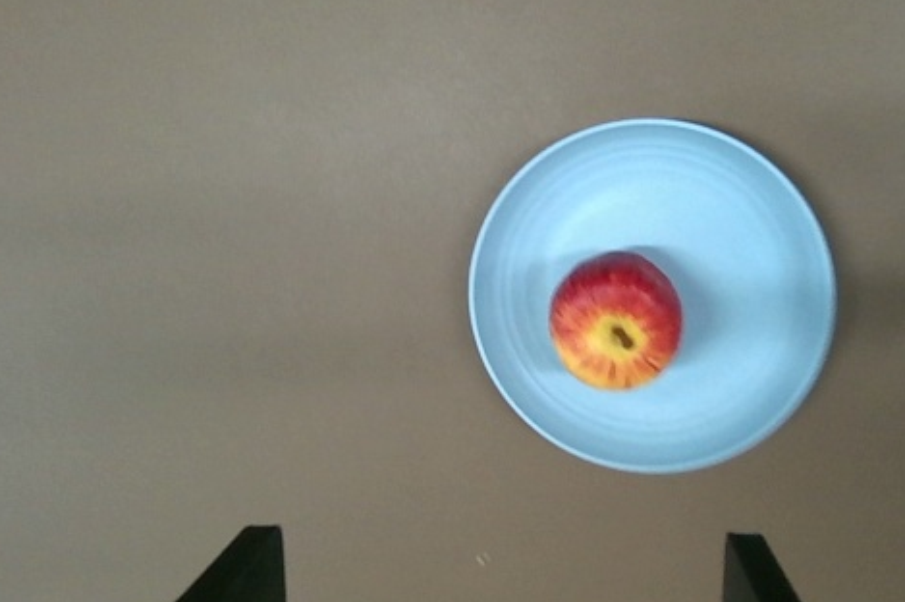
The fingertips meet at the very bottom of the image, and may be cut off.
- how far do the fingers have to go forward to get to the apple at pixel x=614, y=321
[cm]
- about 21.6 cm
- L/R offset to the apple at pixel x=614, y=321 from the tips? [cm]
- right: 4.1 cm
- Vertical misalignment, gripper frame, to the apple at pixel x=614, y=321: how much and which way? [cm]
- up: 3.0 cm
